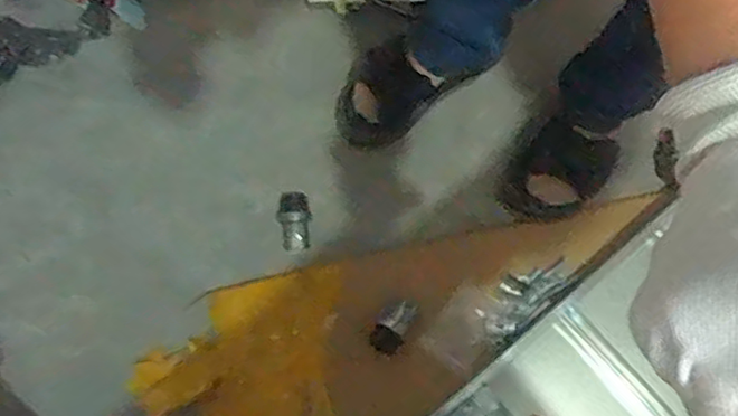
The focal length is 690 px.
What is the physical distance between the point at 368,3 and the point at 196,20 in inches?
9.48

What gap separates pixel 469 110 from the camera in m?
0.865

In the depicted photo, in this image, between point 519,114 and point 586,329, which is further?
point 519,114

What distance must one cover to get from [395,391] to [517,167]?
30.3cm

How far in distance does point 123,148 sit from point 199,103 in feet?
0.376

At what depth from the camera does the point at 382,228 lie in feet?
2.750

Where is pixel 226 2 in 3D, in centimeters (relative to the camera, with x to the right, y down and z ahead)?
(-19.6, -28.3, 95.1)

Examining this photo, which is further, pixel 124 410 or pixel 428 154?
pixel 428 154

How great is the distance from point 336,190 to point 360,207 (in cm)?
3.7

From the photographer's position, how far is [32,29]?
0.898 meters

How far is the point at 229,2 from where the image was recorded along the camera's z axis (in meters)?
0.950

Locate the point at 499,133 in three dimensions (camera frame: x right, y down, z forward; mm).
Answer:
(160, -92, 851)

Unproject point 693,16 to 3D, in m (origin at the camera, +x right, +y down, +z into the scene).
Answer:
(0.101, -0.060, 0.214)

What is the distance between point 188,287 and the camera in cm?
85.8

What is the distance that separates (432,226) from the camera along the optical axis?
83.3 centimetres

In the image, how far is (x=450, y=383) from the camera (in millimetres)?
798

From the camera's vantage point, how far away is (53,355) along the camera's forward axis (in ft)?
2.722

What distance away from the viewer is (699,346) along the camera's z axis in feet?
0.565

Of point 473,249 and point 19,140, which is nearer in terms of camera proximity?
point 473,249

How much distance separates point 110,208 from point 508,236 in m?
0.506

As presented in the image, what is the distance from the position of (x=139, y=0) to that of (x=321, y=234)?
0.413 metres
